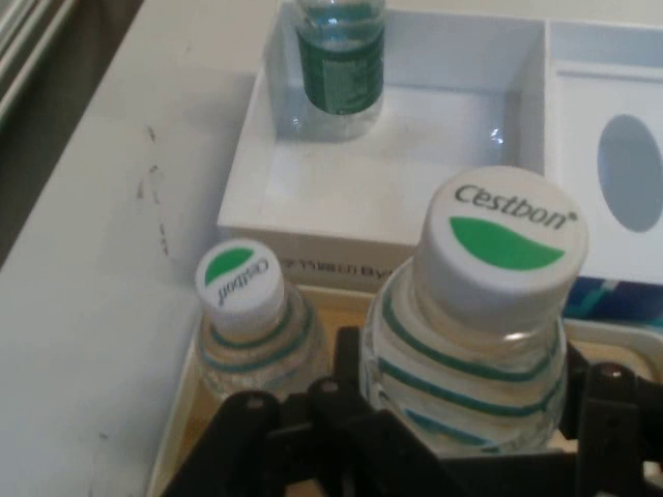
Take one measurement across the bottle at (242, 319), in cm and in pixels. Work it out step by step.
Physical size ≈ 5.2 cm
Edge pixels: (200, 320), (318, 318)
Size in the image = √((318 − 200)² + (320 − 318)²) = 118 px
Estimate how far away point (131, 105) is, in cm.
52.6
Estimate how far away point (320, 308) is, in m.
0.42
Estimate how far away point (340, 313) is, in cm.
42.3
